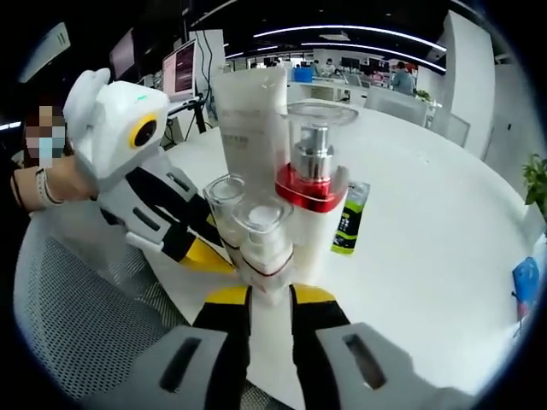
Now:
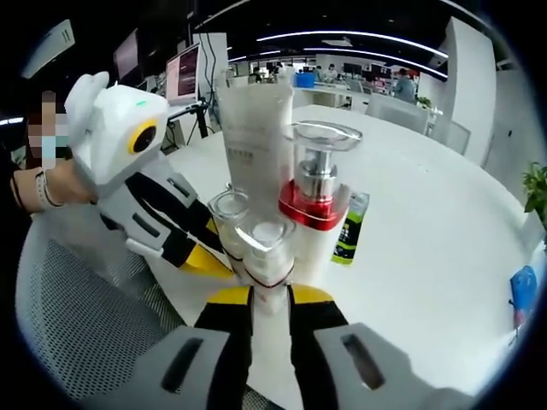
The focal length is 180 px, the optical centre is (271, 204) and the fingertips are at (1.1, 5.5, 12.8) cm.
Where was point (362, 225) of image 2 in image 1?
[362, 214]
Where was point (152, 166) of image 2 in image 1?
[152, 161]
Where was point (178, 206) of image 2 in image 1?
[178, 200]
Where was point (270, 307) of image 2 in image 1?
[270, 299]
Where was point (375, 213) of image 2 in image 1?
[374, 205]
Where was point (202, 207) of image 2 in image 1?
[201, 202]
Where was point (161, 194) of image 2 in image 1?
[162, 188]
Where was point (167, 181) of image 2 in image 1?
[167, 176]
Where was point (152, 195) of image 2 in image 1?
[152, 189]
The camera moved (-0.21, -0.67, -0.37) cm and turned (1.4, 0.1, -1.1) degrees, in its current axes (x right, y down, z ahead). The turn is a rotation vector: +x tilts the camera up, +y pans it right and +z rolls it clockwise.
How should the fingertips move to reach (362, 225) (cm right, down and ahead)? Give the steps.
Same point in image 1: (362, 214)
Lens distortion: small
With the camera's turn undone = (362, 214) rotated by (-1.4, -0.1, 1.1) degrees = (362, 220)
Disparity in y = 220 - 225 = -5 px, too small to triangulate
Estimated depth ≈ 24.4 cm
Right of the camera ≈ 13.6 cm
Down from the camera ≈ 3.0 cm
Offset = (right, down, depth) - fingertips = (13.6, 3.0, 24.4) - (1.1, 5.5, 12.8) = (12.5, -2.5, 11.6) cm
Between the fingers? no
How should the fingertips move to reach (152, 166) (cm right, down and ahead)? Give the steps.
Same point in image 1: (152, 161)
Lens distortion: too large to triangulate
Estimated depth ≈ 13.3 cm
Right of the camera ≈ -10.7 cm
Down from the camera ≈ -3.5 cm
Offset = (right, down, depth) - fingertips = (-10.7, -3.5, 13.3) - (1.1, 5.5, 12.8) = (-11.8, -9.0, 0.5) cm
Between the fingers? no
